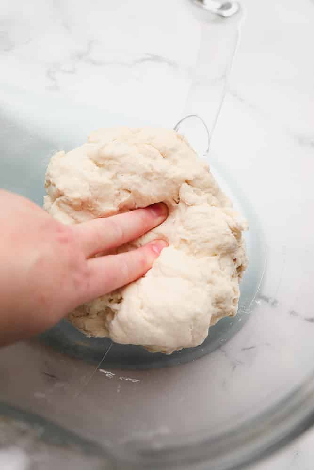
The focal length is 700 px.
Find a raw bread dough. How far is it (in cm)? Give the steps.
Pixel: (185, 229)
Edge pixels: (108, 129), (198, 343)
Span in pixels = sqrt((198 - 108)^2 + (343 - 129)^2) = 232 px
True span ≈ 16.5 cm
Distance from the camera = focal length * true span / span in pixels = 700 * 16.5 / 232 = 49.8 cm
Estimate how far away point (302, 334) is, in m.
0.541
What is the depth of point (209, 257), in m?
0.484
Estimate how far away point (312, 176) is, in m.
0.634
